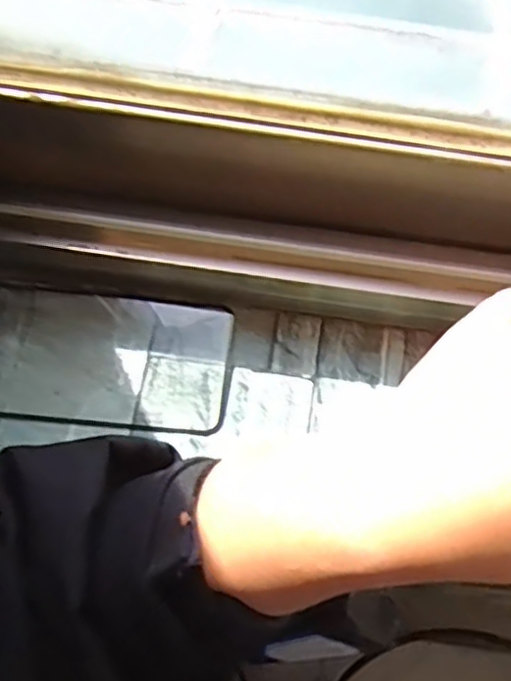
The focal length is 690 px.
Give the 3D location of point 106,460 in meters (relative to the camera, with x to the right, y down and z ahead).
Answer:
(-0.057, 0.046, 0.274)

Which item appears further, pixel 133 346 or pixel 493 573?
pixel 133 346

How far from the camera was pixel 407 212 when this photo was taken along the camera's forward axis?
1.187ft

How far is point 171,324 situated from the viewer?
14.29 inches

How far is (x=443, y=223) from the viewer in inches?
14.52

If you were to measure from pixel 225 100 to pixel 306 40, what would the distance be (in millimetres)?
1517

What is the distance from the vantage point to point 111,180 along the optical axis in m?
0.364

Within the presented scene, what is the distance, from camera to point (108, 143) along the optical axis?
14.01 inches

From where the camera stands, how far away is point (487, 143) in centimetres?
30.8

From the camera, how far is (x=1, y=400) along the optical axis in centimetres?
34.9

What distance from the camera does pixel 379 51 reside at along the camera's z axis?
5.596 ft

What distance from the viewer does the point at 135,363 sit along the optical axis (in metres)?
0.357

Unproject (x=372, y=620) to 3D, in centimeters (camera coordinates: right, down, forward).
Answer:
(4.5, 10.6, 26.6)

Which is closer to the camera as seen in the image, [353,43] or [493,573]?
[493,573]

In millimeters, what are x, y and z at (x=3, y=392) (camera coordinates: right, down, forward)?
(-124, 25, 351)

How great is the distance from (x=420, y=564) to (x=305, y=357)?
0.167 meters

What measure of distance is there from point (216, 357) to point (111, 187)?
10.6 cm

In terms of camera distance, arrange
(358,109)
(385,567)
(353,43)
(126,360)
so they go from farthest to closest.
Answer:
(353,43), (126,360), (358,109), (385,567)

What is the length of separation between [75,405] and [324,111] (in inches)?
7.29

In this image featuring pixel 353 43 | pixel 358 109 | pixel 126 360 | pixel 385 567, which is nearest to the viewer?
pixel 385 567

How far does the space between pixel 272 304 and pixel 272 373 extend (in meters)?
0.036

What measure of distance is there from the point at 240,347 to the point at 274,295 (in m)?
0.032

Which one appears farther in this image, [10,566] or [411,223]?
[411,223]
